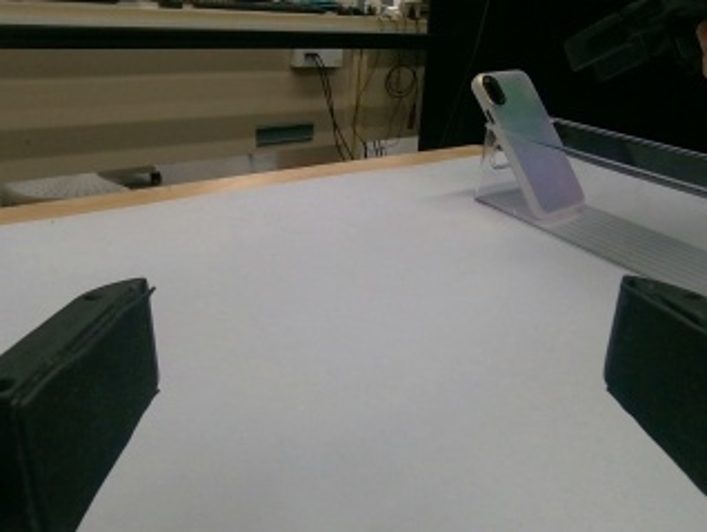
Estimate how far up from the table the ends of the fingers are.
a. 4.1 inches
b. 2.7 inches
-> a.
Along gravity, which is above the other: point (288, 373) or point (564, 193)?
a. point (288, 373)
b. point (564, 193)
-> b.
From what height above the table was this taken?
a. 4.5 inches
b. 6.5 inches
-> b.
